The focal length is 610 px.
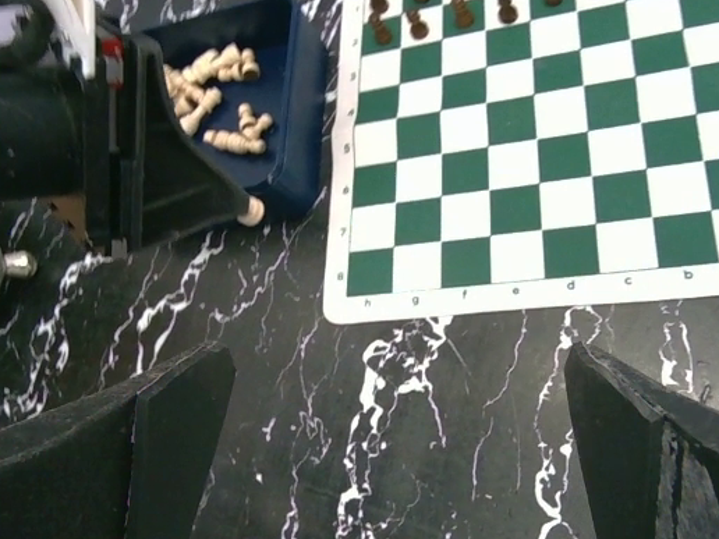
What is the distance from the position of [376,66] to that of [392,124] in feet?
0.211

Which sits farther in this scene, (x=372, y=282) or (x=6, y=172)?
(x=372, y=282)

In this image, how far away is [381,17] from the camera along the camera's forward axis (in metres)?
0.518

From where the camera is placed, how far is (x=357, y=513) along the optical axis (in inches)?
15.93

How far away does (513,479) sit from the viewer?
371 mm

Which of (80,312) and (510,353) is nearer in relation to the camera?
(510,353)

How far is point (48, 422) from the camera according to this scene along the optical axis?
0.098m

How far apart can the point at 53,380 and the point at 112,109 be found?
0.372 metres

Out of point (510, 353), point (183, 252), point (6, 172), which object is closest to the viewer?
point (6, 172)

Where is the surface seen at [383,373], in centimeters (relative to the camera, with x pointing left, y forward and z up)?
(-1.8, 43.0, -7.5)

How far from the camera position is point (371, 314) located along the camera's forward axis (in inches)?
17.66

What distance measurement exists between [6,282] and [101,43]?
45.3 cm

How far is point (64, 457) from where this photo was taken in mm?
87

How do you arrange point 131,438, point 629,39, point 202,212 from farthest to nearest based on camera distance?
point 629,39 > point 202,212 > point 131,438

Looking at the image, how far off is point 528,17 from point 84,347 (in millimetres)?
470

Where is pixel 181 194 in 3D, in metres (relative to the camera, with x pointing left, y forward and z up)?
(0.090, 0.322, 0.038)

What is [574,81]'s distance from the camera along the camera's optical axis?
17.49 inches

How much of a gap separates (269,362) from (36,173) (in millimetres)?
244

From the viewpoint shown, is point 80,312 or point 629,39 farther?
point 80,312

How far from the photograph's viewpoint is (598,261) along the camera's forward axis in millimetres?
393

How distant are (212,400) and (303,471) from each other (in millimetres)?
309

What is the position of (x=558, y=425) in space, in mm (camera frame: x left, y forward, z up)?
(-127, 370, -99)

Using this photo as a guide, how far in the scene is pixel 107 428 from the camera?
0.098 metres
